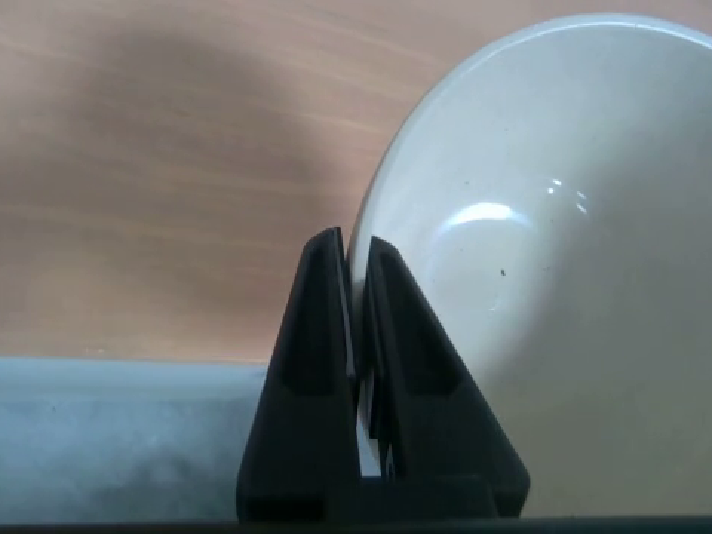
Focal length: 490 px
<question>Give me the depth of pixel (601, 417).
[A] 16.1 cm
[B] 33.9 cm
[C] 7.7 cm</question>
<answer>[A] 16.1 cm</answer>
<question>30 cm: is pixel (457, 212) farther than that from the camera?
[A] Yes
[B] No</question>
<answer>[B] No</answer>
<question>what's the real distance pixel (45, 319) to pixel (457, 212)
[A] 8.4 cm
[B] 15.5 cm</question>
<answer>[B] 15.5 cm</answer>
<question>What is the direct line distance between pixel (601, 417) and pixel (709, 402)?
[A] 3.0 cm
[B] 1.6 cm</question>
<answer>[A] 3.0 cm</answer>
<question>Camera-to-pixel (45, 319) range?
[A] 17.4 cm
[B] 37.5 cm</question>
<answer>[A] 17.4 cm</answer>
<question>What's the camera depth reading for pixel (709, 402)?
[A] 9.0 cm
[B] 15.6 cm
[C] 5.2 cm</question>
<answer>[B] 15.6 cm</answer>
